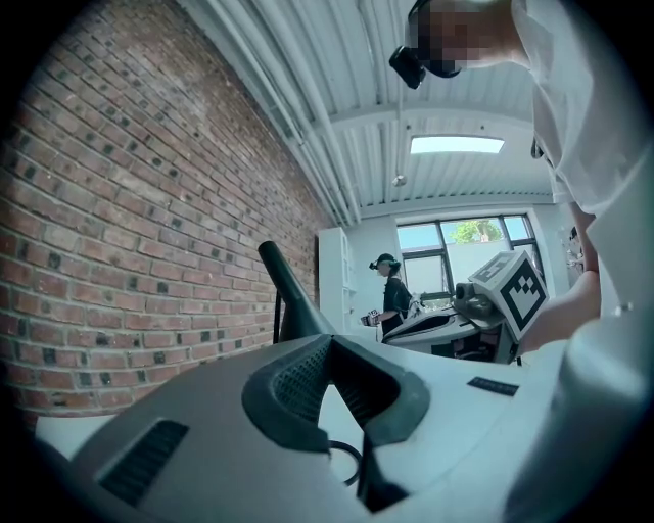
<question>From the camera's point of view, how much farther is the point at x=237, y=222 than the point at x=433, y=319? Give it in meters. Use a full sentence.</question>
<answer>The point at x=237, y=222 sits deeper in the scene than the point at x=433, y=319, by 0.549 metres.</answer>
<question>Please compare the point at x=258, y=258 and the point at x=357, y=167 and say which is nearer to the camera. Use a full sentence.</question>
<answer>In this photo, of the point at x=258, y=258 and the point at x=357, y=167, the one closer to the camera is the point at x=258, y=258.</answer>
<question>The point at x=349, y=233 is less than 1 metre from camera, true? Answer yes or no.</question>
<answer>No</answer>
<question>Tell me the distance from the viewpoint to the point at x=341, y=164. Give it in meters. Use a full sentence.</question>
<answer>The camera depth at the point at x=341, y=164 is 1.557 metres.</answer>
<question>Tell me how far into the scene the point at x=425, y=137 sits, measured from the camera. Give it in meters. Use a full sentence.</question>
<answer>Judging by eye, the point at x=425, y=137 is 1.128 metres from the camera.</answer>
